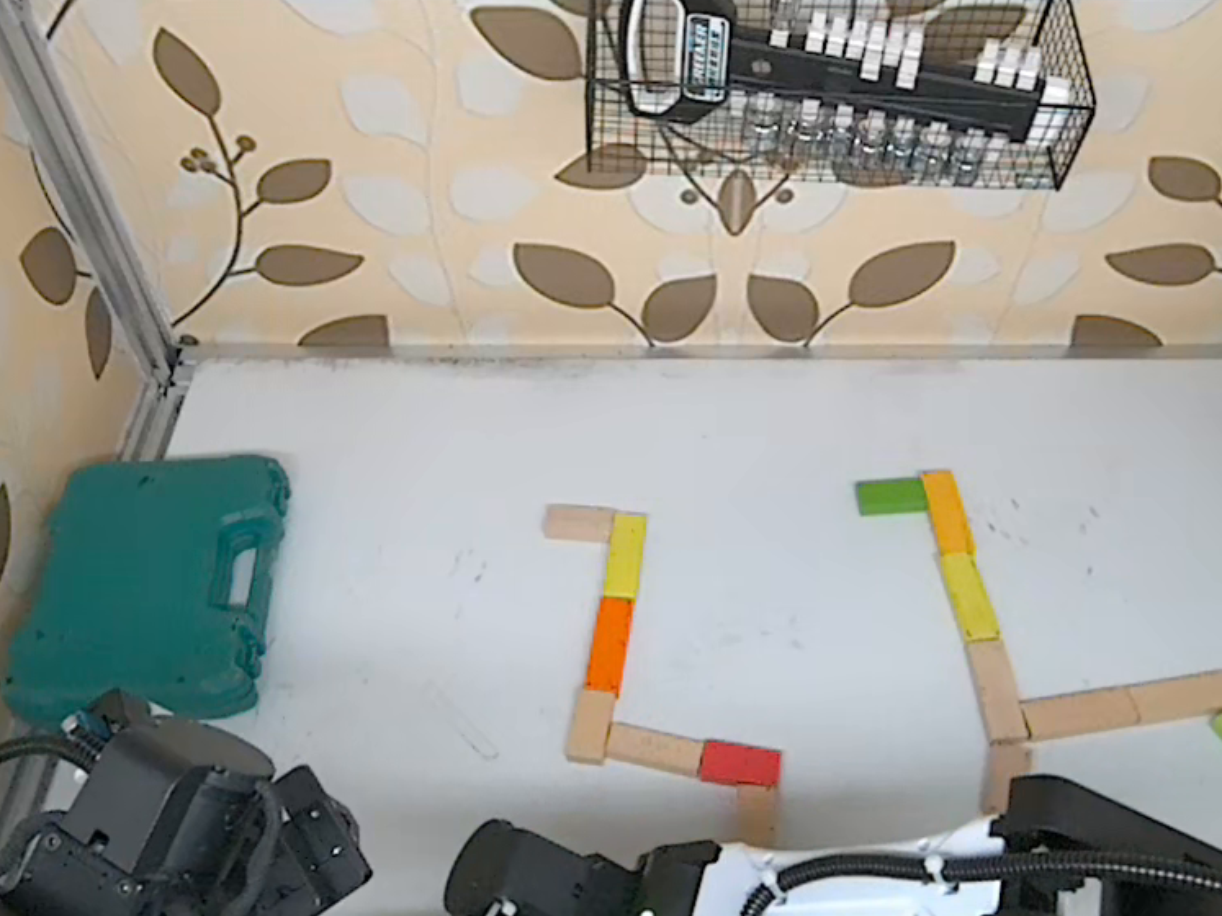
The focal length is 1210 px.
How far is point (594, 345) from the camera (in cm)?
125.3
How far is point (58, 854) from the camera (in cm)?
45.9
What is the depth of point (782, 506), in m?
1.10
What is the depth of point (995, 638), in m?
1.01
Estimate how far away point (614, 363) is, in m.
1.23
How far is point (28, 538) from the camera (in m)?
1.03
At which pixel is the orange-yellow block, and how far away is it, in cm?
(944, 496), 110.1 cm
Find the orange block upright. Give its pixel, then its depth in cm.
(606, 661), 99.8 cm
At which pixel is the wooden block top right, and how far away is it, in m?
(1075, 712), 0.966 m
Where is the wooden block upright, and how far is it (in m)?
(1191, 695), 0.978 m
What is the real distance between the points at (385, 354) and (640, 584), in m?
0.40
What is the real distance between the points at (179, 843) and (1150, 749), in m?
0.76
